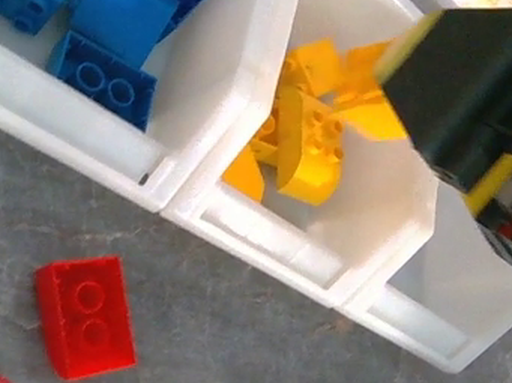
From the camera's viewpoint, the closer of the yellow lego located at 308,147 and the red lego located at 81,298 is the red lego.
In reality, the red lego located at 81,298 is 0.04m wide.
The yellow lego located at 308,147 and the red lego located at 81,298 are 0.14m apart.
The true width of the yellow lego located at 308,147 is 0.03m.
